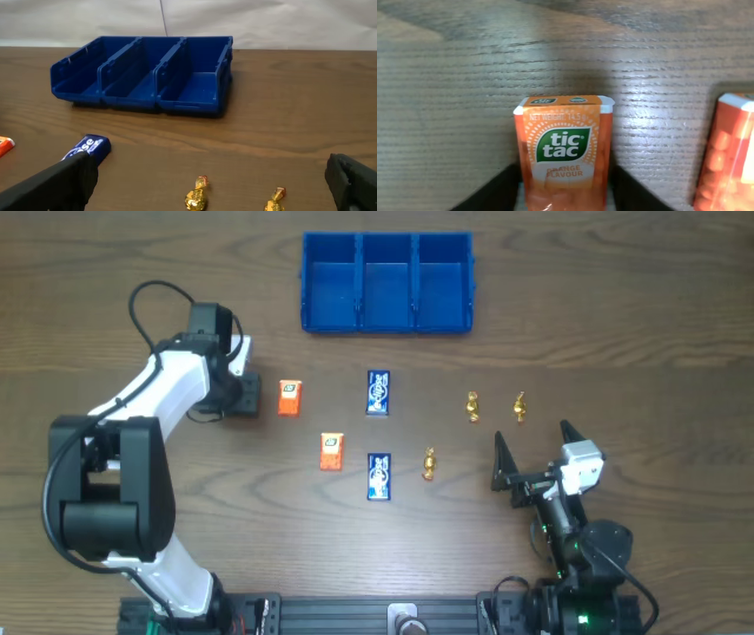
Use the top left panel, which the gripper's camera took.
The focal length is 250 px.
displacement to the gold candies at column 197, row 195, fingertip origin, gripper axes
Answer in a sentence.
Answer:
Move 20 mm to the left, 160 mm down and 98 mm forward.
